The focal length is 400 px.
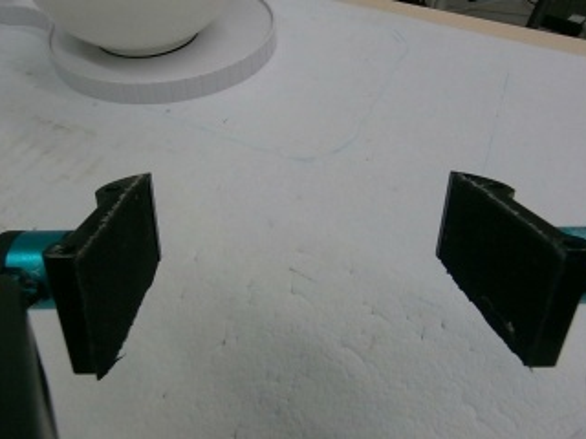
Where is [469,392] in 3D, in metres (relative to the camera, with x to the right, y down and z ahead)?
(0.063, 0.062, 0.147)

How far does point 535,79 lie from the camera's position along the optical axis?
281 millimetres

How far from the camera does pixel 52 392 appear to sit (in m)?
0.136

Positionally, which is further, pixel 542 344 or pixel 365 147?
pixel 365 147

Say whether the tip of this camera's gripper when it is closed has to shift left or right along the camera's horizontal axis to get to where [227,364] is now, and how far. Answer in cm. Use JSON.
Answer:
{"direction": "left", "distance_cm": 2.6}

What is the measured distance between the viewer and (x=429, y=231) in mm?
193

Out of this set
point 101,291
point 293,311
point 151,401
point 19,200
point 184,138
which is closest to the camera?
point 101,291

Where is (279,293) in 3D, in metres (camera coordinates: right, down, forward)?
(-0.006, 0.031, 0.167)

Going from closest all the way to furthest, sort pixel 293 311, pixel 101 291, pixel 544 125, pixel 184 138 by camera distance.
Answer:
1. pixel 101 291
2. pixel 293 311
3. pixel 184 138
4. pixel 544 125

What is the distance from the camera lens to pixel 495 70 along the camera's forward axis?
287mm

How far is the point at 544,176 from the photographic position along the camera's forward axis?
0.221 m

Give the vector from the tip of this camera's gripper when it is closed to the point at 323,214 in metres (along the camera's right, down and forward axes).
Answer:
(0.013, -0.009, 0.083)

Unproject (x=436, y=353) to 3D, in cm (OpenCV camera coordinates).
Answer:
(5.5, 5.1, 15.5)

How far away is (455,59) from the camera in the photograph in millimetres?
295

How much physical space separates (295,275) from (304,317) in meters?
0.020

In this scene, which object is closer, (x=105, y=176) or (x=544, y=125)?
(x=105, y=176)

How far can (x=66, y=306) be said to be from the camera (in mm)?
70

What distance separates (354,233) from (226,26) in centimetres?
19.4

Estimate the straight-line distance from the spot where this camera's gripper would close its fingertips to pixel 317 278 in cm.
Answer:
6.4

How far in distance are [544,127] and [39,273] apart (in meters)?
0.273

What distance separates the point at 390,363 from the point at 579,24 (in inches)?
79.51

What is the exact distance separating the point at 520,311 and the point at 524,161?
6.79 inches

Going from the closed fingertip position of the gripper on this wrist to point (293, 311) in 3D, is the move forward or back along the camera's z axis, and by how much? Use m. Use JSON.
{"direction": "forward", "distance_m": 0.050}

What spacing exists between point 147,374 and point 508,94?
10.64 inches

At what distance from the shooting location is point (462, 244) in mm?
102

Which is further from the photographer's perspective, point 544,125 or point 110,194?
point 544,125

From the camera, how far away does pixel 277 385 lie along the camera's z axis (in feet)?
0.471
